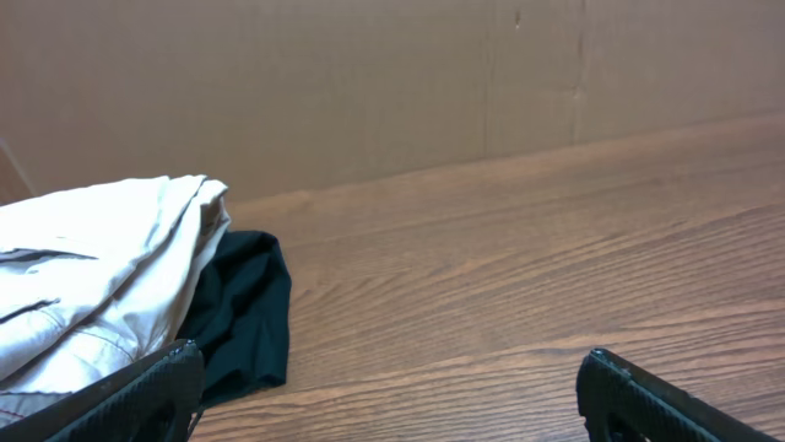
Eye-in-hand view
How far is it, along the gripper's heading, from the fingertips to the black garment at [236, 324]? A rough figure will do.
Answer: Approximately 7 inches
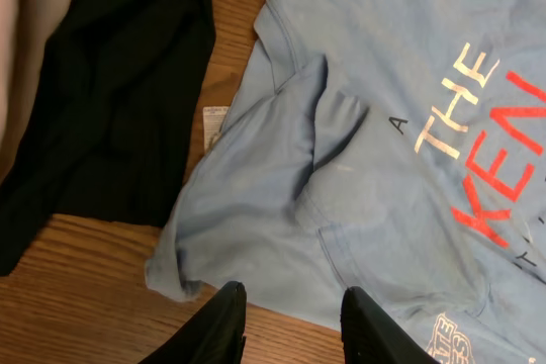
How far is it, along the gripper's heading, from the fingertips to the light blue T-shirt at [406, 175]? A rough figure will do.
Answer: Approximately 6 inches
